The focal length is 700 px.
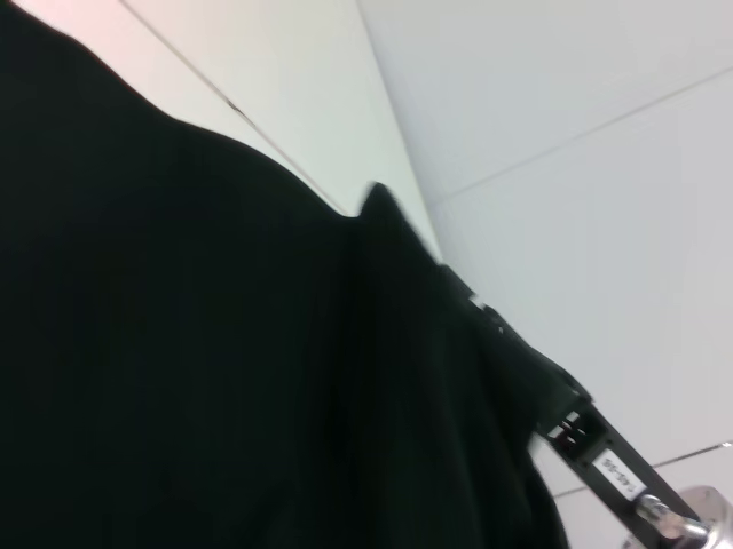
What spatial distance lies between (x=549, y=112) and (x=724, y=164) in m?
0.185

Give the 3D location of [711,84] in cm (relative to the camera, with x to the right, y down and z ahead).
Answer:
(36.0, -19.9, 71.8)

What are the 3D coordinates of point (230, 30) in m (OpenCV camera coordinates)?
(-0.074, -0.144, 0.408)

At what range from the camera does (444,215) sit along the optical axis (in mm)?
806

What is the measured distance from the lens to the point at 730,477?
63.8 cm

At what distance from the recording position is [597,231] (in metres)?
0.733

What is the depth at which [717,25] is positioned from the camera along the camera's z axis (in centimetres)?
72.5

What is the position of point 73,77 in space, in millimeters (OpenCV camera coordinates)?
(-97, -69, 241)

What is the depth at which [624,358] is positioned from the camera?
2.282 ft

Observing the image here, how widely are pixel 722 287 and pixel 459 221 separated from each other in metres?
0.273

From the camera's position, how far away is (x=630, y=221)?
0.722m

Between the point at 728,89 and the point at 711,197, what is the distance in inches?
4.48

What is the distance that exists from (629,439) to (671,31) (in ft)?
1.402

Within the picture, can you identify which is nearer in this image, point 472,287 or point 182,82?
point 182,82

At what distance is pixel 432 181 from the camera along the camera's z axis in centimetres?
82.2

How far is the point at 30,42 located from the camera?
0.227 meters

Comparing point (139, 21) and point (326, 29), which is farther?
point (326, 29)

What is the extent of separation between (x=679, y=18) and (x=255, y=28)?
0.508 m

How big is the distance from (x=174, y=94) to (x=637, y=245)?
1.791ft

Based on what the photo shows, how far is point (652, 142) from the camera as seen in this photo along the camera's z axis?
730 mm

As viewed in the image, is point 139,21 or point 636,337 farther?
point 636,337
